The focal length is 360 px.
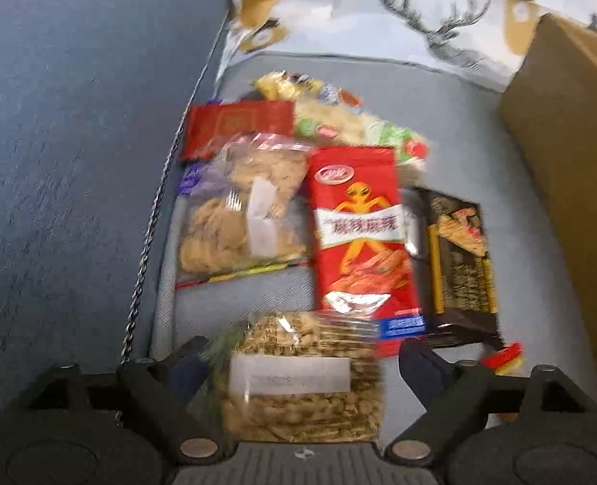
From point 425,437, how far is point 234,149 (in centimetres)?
18.0

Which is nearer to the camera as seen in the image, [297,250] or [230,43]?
[297,250]

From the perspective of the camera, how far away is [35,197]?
9.4 cm

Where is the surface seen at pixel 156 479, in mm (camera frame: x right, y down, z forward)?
(-23, 37, 45)

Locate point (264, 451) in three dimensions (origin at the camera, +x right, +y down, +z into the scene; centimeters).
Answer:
(-0.6, 3.5, 5.4)

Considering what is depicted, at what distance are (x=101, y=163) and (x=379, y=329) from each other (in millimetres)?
161

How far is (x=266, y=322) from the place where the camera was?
0.144m

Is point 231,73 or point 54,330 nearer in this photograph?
point 54,330

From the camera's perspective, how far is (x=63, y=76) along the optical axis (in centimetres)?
11.1

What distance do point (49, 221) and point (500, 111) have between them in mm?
394

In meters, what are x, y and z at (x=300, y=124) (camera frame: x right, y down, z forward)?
(0.001, -0.084, 0.248)

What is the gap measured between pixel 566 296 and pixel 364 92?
248mm

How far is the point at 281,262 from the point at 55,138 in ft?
0.447

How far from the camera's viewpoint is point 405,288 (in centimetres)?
20.0

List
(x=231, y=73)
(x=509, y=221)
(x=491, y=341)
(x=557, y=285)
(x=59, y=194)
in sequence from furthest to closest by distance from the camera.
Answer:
(x=231, y=73) → (x=509, y=221) → (x=557, y=285) → (x=491, y=341) → (x=59, y=194)

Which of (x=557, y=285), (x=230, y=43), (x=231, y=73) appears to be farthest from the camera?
(x=230, y=43)

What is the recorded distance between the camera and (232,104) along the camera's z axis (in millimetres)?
253

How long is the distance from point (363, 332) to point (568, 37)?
0.292 meters

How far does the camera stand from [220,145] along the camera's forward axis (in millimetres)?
232

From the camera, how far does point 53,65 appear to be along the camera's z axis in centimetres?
10.7

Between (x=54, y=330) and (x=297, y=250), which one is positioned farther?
(x=297, y=250)

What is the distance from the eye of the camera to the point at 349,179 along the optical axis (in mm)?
228

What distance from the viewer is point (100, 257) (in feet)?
0.429
